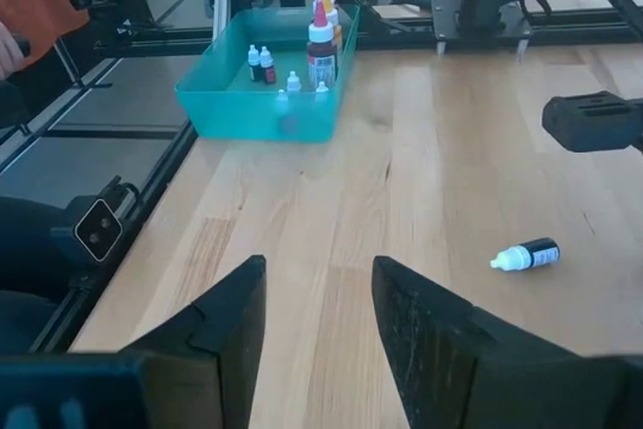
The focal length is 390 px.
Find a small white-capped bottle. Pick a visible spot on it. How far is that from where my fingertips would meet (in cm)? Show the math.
Where the fingertips would meet: at (323, 278), depth ≈ 10.9 cm
Small white-capped bottle: at (532, 254), depth ≈ 28.6 cm
Forward = object depth − fingertip depth = 28.6 − 10.9 = 17.7 cm
Right of the fingertips ≈ 17.3 cm
Down from the fingertips ≈ 1.3 cm
Total distance = √(forward² + right² + down²) = √(17.7² + 17.3² + 1.3²) = 24.8 cm
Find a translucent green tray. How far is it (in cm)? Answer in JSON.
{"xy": [233, 107], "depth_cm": 42.9}
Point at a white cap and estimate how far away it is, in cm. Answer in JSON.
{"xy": [292, 79], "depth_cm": 46.4}
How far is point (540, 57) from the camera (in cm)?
52.0
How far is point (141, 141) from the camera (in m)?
2.005
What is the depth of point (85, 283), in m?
0.331
